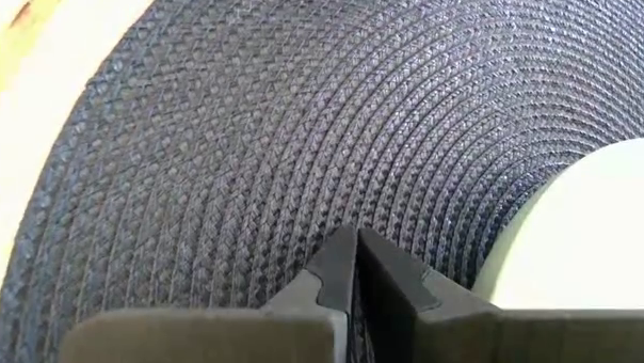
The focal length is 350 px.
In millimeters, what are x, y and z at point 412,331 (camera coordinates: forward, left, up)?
(59, -16, -26)

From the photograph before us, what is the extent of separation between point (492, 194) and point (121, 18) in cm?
12.5

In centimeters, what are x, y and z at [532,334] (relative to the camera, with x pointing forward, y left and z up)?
(3.4, -2.1, -1.6)

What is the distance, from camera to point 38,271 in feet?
0.252

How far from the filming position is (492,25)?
0.129 metres

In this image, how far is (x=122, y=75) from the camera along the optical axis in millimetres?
87

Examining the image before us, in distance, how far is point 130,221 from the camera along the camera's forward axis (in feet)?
0.277

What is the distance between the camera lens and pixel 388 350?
7.3 cm

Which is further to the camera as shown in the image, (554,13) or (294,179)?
(554,13)

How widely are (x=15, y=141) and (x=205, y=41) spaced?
5.0 cm

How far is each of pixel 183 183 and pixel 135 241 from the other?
18 millimetres

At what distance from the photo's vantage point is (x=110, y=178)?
0.084m

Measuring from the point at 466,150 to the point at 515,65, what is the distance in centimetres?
4.3

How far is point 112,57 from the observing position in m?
0.087

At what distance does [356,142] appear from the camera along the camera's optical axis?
10.7cm

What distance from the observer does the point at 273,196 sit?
0.097 m

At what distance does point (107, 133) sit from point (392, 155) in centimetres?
7.9

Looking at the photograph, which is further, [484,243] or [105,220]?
[484,243]

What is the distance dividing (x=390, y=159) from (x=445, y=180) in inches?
0.85

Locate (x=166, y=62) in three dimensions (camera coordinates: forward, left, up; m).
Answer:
(0.091, 0.041, 0.031)
